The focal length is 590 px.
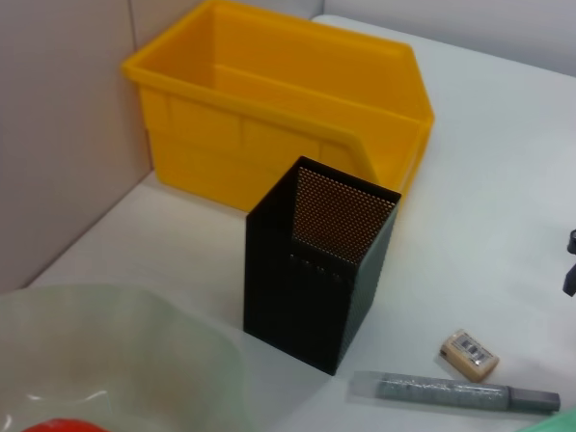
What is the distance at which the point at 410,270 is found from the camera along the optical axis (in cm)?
46.5

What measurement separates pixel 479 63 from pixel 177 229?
0.45 metres

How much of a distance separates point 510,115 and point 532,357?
0.31 meters

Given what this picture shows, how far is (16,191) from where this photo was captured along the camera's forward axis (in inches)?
15.17

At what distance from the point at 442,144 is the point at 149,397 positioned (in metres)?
0.38

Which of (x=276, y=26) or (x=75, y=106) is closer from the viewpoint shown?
(x=75, y=106)

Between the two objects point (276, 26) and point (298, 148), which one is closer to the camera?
point (298, 148)

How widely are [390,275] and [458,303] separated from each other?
54 mm

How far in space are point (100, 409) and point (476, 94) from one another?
511mm

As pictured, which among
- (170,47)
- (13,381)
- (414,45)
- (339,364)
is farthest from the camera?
(414,45)

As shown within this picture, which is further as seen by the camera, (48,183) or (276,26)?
(276,26)

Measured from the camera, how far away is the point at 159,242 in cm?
47.1

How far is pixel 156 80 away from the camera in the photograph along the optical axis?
42.5cm

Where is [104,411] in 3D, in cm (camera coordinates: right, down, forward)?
(-11.1, 11.9, 36.0)

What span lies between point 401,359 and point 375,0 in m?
0.54

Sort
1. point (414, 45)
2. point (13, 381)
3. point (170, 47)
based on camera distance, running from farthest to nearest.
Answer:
point (414, 45) > point (170, 47) > point (13, 381)

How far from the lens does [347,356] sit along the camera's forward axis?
403 mm

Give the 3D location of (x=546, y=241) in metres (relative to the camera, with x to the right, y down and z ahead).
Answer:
(0.217, 0.021, 0.498)

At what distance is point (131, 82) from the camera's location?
1.514 ft

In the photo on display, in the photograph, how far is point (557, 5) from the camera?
707 millimetres

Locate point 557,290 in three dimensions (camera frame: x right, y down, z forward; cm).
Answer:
(20.8, 5.8, 45.9)

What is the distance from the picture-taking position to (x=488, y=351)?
39.8cm

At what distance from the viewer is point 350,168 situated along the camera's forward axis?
1.353 feet
